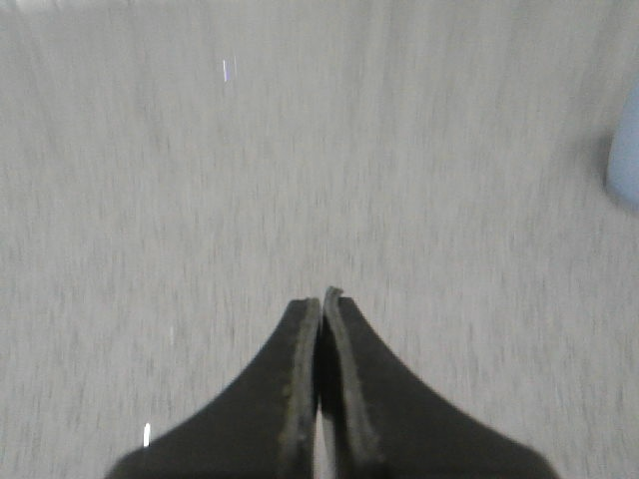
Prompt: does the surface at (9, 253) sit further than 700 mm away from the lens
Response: No

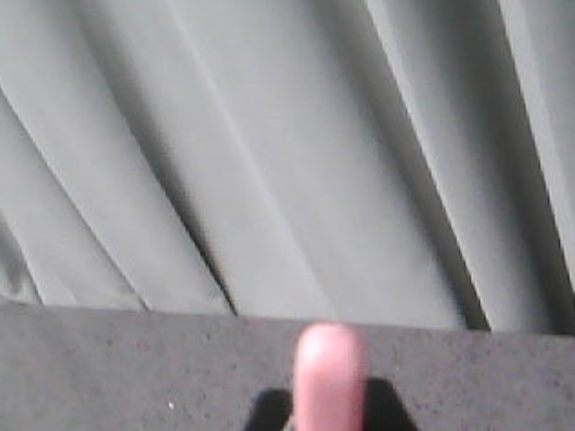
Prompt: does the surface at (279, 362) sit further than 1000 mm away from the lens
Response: No

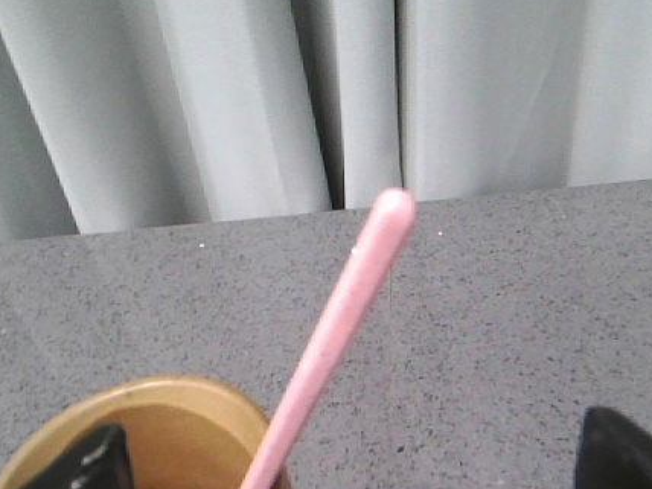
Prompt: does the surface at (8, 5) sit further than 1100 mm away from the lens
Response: No

